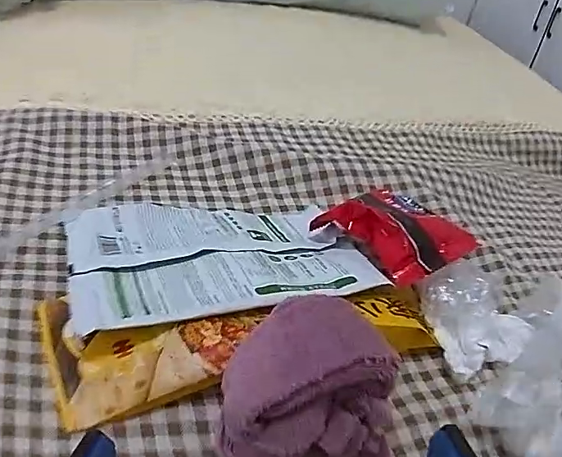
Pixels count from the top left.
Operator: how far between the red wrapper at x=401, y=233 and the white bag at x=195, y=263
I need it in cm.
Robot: roughly 11.8 centimeters
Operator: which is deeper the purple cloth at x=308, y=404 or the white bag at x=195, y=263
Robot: The white bag is the farther one.
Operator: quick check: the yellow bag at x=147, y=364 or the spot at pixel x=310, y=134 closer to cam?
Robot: The yellow bag at x=147, y=364, by the look of it.
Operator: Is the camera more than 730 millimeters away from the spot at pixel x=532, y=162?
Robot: no
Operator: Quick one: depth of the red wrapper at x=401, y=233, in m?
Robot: It's roughly 0.289 meters from the lens.
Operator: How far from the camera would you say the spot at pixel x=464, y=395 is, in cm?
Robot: The camera is 25.5 centimeters from the spot at pixel x=464, y=395.
